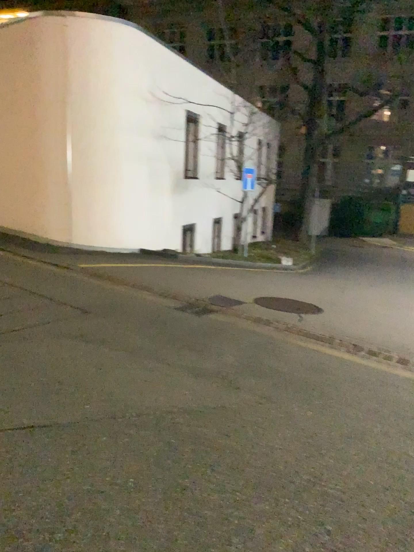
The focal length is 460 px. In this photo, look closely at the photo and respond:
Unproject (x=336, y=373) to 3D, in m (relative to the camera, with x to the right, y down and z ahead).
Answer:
(1.19, 0.94, 4.20)

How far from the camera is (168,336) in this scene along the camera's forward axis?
482 cm

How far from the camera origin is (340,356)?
4645 millimetres

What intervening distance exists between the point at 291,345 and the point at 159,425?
217 centimetres

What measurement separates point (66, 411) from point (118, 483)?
836 millimetres

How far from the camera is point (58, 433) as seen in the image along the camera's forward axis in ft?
9.39

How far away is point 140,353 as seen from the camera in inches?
169

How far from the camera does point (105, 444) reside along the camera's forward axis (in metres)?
2.79

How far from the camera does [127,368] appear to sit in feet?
12.9

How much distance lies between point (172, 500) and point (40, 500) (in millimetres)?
657

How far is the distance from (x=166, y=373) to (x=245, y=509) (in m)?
1.69

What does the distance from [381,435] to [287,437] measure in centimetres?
69

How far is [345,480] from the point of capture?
8.70ft

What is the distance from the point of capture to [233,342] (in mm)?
4797

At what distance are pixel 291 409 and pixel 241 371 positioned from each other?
0.74 metres

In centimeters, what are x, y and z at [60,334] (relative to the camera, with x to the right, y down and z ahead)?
(-146, 64, 458)

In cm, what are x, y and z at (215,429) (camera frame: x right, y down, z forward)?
(6, 107, 308)

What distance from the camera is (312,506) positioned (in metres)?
2.42
